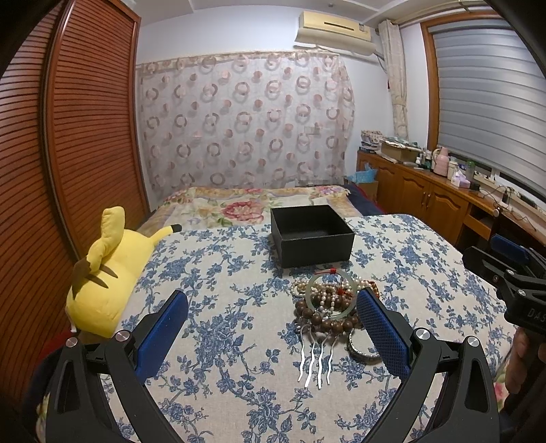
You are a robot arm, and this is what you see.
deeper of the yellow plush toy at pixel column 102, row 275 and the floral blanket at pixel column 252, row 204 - The floral blanket
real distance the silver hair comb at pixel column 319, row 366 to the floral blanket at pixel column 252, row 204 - 121.1 centimetres
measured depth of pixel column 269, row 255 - 38.8 centimetres
